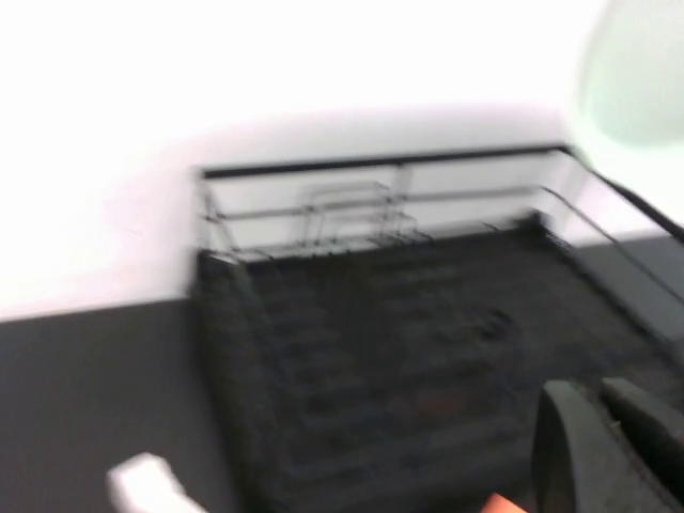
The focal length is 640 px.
> In this picture, how far from the camera is the rack at (374, 165), in cm? Roughly is fine. Write numbers in words.
sixty-six centimetres
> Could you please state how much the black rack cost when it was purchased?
The purchase price of the rack cannot be determined from the photo.
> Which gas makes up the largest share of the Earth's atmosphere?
Nitrogen.
> Find the depth of point (141, 338). Report lengths in cm. Roughly is fine. Write numbers in words.
fifty-nine centimetres
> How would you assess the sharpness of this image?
The image is noticeably blurry, with little fine detail discernible.
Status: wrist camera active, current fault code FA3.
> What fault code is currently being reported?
The reported fault code is FA3.
> Of the two, the point at (641, 75) and point (419, 87), which one is farther back?
the point at (641, 75)
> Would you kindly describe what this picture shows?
The picture shows a black rack with thin rails on a dark surface before a bright white background, with a pale rounded shape at the upper right, small white and orange objects near the bottom, and dark gripper fingers at the lower right.
